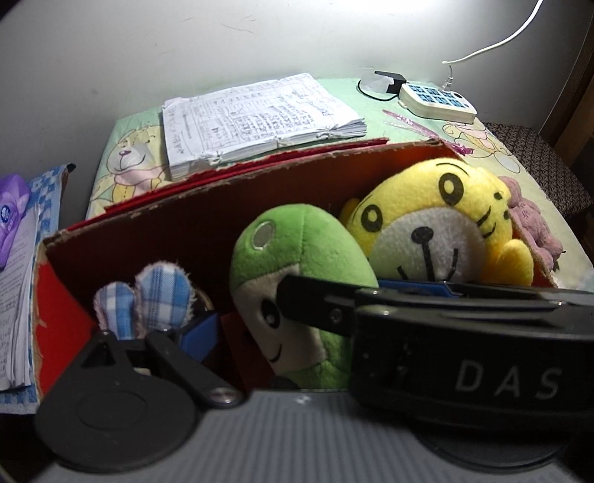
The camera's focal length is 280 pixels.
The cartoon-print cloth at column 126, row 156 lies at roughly 327 millimetres from the camera.
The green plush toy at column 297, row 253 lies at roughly 115 millimetres from the camera.
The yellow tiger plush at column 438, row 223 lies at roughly 137 millimetres from the camera.
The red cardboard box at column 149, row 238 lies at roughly 141 millimetres from the camera.
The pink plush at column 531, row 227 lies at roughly 277 millimetres from the camera.
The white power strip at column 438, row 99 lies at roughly 453 millimetres from the camera.
